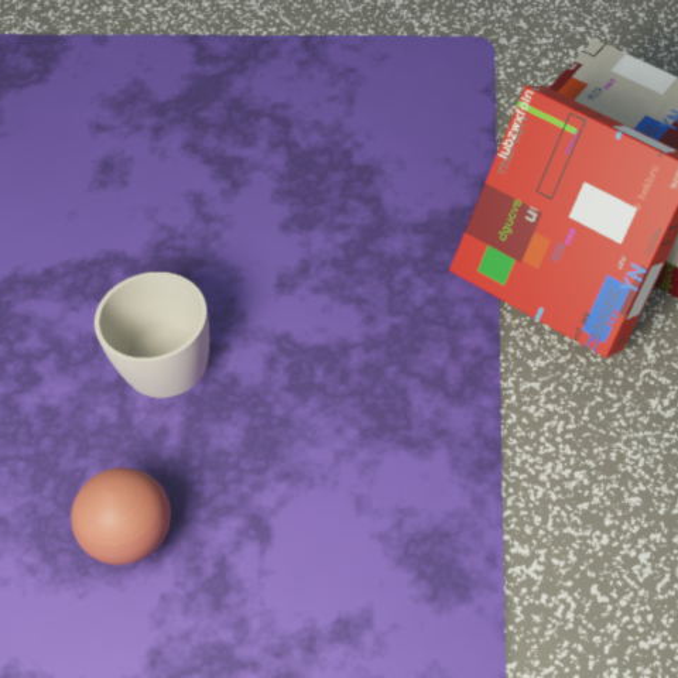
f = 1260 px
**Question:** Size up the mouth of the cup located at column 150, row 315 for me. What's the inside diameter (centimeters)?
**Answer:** 5 cm

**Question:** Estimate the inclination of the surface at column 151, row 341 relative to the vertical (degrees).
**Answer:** 89°

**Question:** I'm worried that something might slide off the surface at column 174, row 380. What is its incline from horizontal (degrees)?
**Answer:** 81°

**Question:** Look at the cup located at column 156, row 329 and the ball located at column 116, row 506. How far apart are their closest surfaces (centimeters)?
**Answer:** 5 cm

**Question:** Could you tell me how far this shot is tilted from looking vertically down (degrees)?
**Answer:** 35°

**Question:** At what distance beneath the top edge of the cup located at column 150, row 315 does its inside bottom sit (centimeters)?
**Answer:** 4 cm

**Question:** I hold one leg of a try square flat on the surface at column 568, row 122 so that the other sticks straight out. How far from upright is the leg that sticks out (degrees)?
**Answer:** 51°

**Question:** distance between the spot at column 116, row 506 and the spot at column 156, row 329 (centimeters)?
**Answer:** 14 cm

